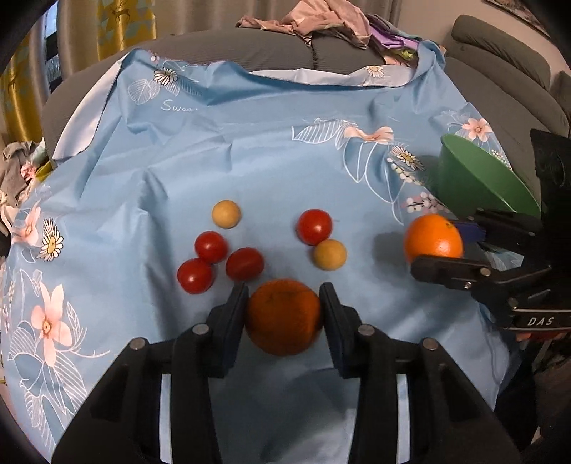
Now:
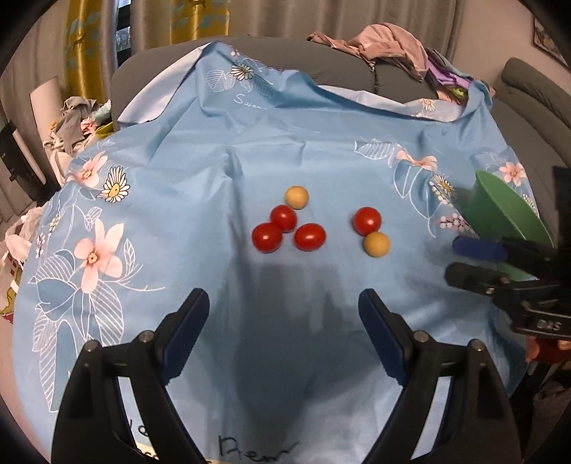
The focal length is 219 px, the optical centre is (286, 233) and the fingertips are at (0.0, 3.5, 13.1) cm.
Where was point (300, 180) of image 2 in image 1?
[231, 189]
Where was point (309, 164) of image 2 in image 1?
[241, 166]
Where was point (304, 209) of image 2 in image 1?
[237, 226]
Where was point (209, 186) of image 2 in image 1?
[128, 225]
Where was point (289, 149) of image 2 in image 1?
[214, 154]
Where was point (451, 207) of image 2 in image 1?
[418, 185]
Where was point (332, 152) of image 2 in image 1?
[267, 145]
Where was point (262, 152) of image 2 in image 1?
[185, 166]
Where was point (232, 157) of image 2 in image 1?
[150, 181]
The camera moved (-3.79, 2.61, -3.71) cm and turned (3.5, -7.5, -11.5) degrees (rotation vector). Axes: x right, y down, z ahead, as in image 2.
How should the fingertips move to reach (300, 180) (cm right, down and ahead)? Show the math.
Match in image 1: (231, 189)
Lens distortion: small
Without the rotation = (231, 189) rotated by (-3.5, 7.5, 11.5) degrees = (269, 197)
Parallax in x = 269 - 300 = -31 px
Pixels from centre = 269 - 286 = -17 px
Depth = (focal length * move right - pixels from centre * move ahead) / parallax = (219 * (-3.79) - (-17) * (-3.71)) / (-31) = (-830.01 - 63.07) / (-31) = -893.08 / (-31) = 28.8 cm
Right of the camera: about 1.8 cm
Down from the camera: about -7.2 cm
From the fingertips = (right, down, depth) - fingertips = (1.8, -7.2, 28.8) - (0.0, 3.5, 13.1) = (1.8, -10.7, 15.7) cm
Between the fingers? no
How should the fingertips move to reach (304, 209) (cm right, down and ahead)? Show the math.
Match in image 1: (237, 226)
Lens distortion: small
Without the rotation = (237, 226) rotated by (-3.5, 7.5, 11.5) degrees = (267, 233)
Parallax in x = 267 - 304 = -37 px
Pixels from centre = 267 - 286 = -19 px
Depth = (focal length * move right - pixels from centre * move ahead) / parallax = (219 * (-3.79) - (-19) * (-3.71)) / (-37) = (-830.01 - 70.49) / (-37) = -900.5 / (-37) = 24.3 cm
Right of the camera = (x - centre x) * depth / focal length = (304 - 286) * 24.3 / 219 = 2.0 cm
Down from the camera = (y - centre y) * depth / focal length = (209 - 233) * 24.3 / 219 = -2.7 cm
From the fingertips = (right, down, depth) - fingertips = (2.0, -2.7, 24.3) - (0.0, 3.5, 13.1) = (2.0, -6.2, 11.2) cm
Between the fingers? no
